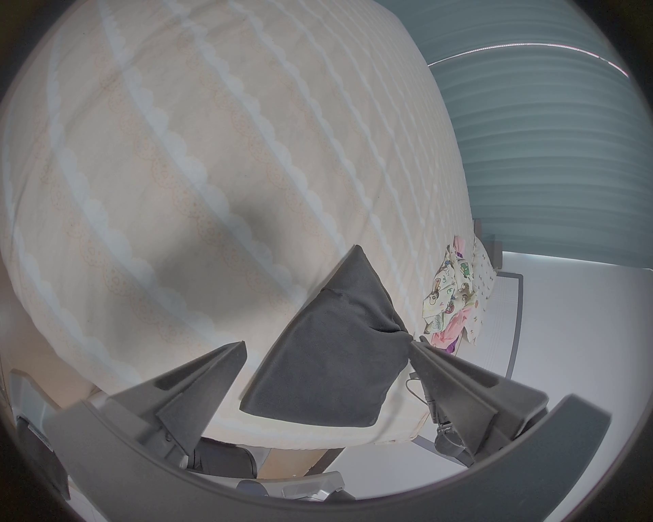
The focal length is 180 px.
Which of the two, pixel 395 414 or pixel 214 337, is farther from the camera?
pixel 395 414

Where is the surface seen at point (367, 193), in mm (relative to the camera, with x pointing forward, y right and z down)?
(231, 58, -93)

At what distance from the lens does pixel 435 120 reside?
0.468 metres

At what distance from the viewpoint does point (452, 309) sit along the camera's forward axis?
0.439m

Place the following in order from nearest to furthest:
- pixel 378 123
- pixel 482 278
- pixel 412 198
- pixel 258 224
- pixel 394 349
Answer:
pixel 258 224 → pixel 378 123 → pixel 394 349 → pixel 412 198 → pixel 482 278

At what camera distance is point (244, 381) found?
140 mm

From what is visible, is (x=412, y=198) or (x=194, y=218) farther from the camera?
(x=412, y=198)

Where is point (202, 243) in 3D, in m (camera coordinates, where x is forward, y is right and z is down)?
(0.115, -0.092, -0.014)

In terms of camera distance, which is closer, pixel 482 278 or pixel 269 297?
pixel 269 297

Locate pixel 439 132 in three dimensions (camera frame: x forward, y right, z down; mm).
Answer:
(490, 422, -477)

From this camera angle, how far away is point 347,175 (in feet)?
0.669

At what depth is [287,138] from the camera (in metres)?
0.149

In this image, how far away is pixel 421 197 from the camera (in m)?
0.358

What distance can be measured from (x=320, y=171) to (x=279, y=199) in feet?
0.199

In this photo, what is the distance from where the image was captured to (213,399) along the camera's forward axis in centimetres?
5.9

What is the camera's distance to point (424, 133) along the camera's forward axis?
372 millimetres

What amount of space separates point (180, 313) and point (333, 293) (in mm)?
144

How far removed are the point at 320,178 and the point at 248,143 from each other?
82mm

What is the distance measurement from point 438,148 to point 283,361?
68.8 cm

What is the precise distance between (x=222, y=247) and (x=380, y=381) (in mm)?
334

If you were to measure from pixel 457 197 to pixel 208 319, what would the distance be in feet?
3.042

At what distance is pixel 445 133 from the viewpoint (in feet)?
1.809

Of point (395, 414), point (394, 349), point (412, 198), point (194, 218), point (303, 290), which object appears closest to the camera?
point (194, 218)
